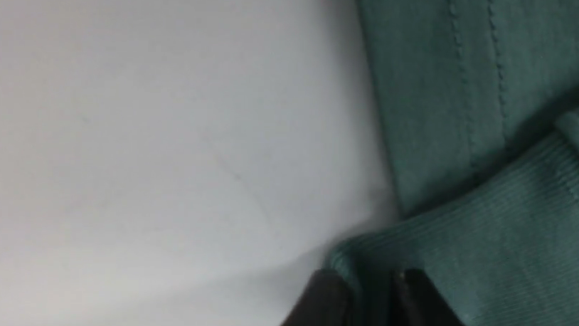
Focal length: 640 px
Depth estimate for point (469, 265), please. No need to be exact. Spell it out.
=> five inches
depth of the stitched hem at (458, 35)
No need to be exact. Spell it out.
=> four inches
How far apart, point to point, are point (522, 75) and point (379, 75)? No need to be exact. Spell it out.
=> one inch
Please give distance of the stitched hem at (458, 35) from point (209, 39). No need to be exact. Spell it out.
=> two inches
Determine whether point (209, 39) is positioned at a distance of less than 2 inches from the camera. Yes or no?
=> no
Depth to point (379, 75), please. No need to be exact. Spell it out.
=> five inches
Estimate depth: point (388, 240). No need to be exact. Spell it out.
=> five inches
